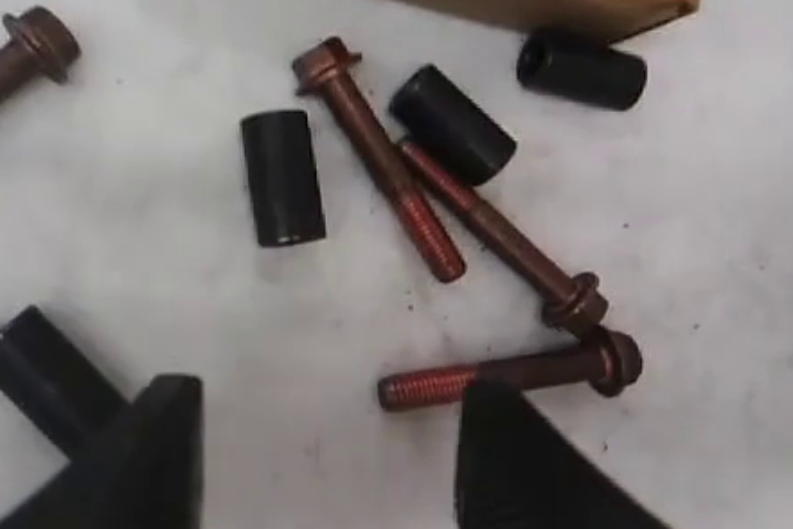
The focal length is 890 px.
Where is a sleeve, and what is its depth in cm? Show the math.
Position in the image: (44, 373)
Edges: (20, 410), (79, 350)
Size in the image = sqrt((79 - 20)^2 + (410 - 350)^2) = 84 px
True size ≈ 1.8 cm
Depth = focal length * true size / size in the image = 890 * 1.8 / 84 = 19.1 cm
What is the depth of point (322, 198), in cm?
24.0
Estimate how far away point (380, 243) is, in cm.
24.3
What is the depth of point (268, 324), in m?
0.229
